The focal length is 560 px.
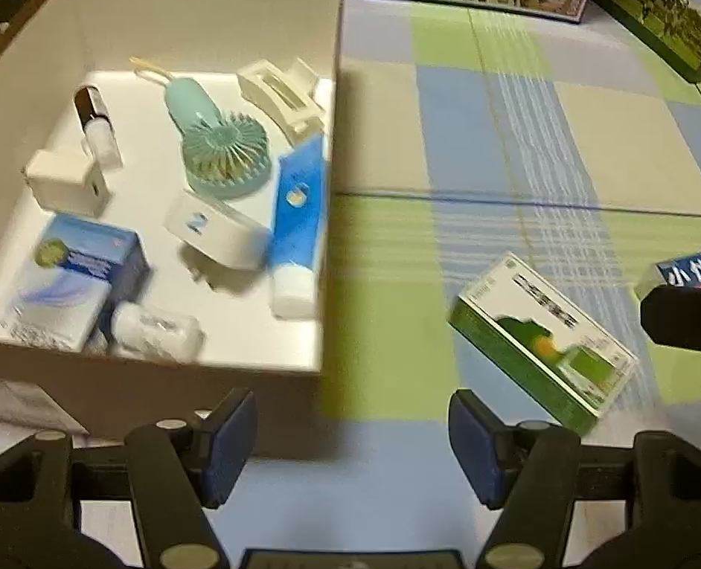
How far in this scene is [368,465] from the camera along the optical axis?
29.6cm

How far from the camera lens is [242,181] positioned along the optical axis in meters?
0.382

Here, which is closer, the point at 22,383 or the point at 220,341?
the point at 22,383

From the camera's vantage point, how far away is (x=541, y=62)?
53.4 centimetres

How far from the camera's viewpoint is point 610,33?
59.6 cm

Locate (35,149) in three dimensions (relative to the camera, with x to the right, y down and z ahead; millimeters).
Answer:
(-256, -108, 388)

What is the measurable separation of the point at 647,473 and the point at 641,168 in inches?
18.31

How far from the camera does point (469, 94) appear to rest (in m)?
0.488

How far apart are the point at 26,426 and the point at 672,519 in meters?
0.319

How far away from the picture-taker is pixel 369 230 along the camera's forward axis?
39.0 centimetres

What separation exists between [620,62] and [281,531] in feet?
1.961

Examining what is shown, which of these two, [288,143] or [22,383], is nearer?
[22,383]

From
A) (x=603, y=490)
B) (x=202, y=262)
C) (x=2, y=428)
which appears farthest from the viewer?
(x=202, y=262)

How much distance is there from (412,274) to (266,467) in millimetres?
161

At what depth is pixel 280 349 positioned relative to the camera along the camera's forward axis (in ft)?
1.085

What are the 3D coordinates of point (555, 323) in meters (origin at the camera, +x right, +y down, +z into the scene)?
(0.125, 0.024, 0.323)

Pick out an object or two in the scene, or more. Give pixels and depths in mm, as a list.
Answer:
- mint handheld fan [217,141]: 375 mm
- white hair clip [282,93]: 442 mm
- brown box [129,387]: 210 mm
- blue tube [298,216]: 363 mm
- blue carton [77,277]: 296 mm

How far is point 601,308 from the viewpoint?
369 millimetres
